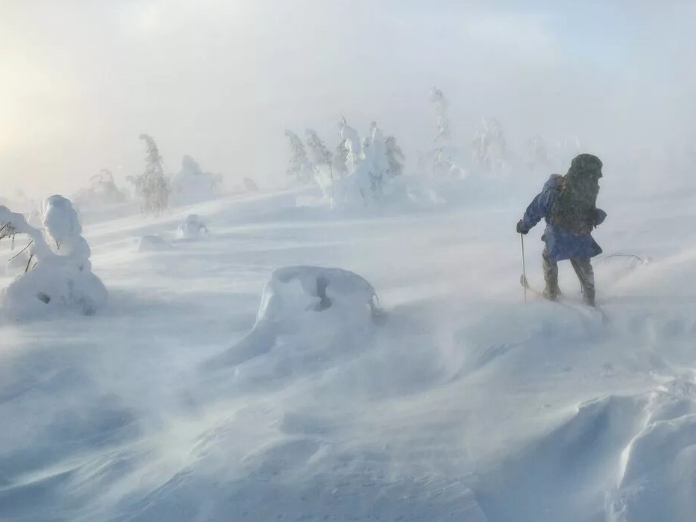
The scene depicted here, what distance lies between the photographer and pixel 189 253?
47.1 ft

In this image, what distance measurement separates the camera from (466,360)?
15.1 ft

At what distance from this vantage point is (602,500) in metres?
2.66

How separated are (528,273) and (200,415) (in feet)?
19.4

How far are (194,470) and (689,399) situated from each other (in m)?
3.39

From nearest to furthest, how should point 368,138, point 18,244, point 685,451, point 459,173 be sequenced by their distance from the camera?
1. point 685,451
2. point 18,244
3. point 368,138
4. point 459,173

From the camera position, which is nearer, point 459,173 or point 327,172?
point 327,172

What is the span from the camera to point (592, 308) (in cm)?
527

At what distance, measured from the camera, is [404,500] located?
2798mm

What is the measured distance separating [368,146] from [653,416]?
2738 cm

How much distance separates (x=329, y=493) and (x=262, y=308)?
306 centimetres

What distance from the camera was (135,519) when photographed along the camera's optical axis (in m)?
2.80

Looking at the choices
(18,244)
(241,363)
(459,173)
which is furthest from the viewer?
(459,173)

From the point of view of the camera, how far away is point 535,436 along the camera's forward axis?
3188mm

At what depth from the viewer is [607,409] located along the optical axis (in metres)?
3.32

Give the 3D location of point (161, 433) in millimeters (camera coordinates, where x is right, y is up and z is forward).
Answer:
(-1526, -1409, 3879)

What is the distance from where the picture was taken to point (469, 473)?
9.77 ft

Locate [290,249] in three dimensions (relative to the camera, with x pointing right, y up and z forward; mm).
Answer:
(-1737, 362, 14255)

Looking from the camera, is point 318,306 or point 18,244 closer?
point 318,306

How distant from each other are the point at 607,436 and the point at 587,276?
280 cm

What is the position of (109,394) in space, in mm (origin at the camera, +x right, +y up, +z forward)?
(-2308, -1288, 4563)

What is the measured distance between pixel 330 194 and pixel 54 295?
23.5m

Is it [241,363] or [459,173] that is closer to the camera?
[241,363]
